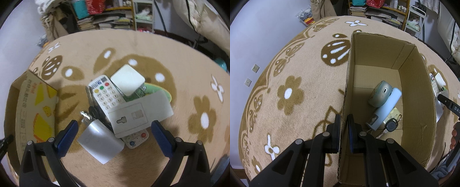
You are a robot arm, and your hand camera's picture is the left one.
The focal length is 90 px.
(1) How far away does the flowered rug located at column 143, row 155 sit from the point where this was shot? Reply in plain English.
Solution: 12.0 cm.
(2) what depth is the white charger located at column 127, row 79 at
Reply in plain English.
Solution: About 15.1 cm from the camera.
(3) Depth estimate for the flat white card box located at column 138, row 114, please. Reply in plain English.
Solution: About 12.6 cm.
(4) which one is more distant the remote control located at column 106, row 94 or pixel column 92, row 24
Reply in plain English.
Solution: Pixel column 92, row 24 is further.
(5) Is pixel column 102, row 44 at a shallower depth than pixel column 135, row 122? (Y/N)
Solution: N
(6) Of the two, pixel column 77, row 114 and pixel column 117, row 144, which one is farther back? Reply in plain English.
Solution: I think pixel column 77, row 114.
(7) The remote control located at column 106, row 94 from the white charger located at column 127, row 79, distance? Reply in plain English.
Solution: Best guess: 4.7 cm.
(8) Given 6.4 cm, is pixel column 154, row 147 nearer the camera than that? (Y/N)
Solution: N
